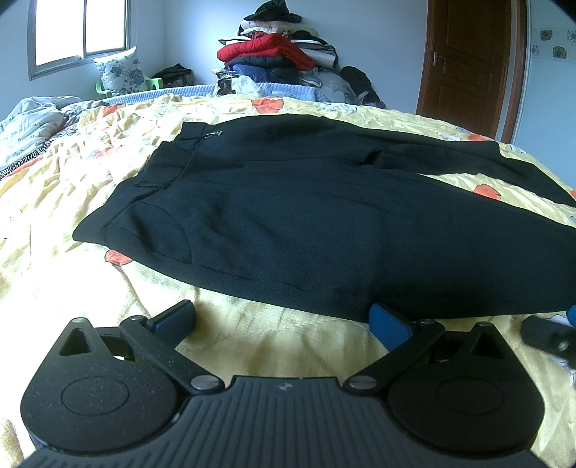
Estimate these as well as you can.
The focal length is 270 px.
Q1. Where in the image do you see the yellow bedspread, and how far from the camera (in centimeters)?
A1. (90, 288), 14.6 cm

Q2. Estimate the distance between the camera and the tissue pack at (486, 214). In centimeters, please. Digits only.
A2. Tissue pack not found

